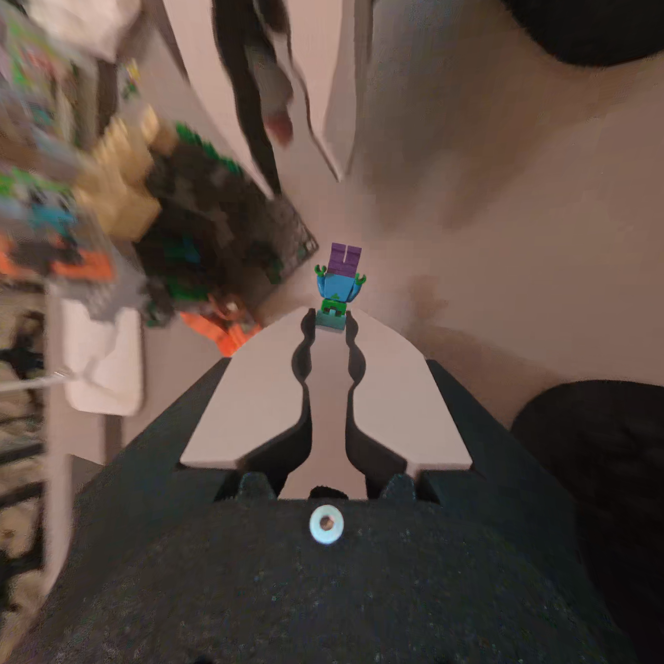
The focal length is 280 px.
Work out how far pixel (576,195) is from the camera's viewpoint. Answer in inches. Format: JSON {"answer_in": 5.9}
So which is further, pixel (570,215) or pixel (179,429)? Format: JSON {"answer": "pixel (570,215)"}
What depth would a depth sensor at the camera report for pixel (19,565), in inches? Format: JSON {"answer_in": 58.7}
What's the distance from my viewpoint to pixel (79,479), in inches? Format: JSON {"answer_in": 14.9}
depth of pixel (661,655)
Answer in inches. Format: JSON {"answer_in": 4.7}
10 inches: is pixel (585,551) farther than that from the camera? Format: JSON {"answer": false}
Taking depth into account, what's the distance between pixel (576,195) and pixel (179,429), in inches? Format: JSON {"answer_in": 8.3}
